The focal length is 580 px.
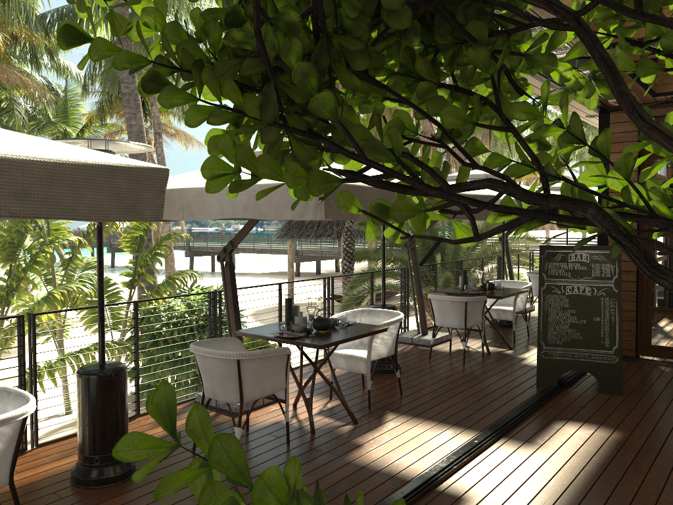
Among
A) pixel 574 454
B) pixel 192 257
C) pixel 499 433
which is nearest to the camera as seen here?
pixel 574 454

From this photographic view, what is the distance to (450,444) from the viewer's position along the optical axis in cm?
431

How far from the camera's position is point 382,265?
638 centimetres

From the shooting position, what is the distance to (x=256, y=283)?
35.5 m

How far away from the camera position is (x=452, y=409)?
5.10 meters

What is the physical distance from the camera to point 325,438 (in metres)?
4.42

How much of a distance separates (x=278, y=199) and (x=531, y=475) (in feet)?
7.90

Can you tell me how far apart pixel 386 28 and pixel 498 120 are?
128 mm

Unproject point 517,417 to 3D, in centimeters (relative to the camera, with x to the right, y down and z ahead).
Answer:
(150, 146, 484)

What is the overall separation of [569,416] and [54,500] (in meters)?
3.91

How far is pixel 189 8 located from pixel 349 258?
681 centimetres

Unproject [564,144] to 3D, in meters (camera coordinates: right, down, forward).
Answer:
(0.19, -0.08, 0.48)

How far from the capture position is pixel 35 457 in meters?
4.08

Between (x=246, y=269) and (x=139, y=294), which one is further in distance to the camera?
(x=246, y=269)

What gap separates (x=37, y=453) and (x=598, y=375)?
4.86 metres

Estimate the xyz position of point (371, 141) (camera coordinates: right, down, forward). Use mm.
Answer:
(23, -66, 384)

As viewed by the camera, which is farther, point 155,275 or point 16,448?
point 155,275

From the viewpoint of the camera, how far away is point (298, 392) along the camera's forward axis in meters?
5.12

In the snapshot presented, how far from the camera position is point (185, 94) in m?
0.40

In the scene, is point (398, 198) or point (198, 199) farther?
point (198, 199)

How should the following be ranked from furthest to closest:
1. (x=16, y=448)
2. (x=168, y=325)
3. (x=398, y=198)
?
(x=168, y=325) > (x=16, y=448) > (x=398, y=198)

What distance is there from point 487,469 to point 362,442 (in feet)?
3.10

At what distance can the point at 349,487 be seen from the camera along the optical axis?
3.61m
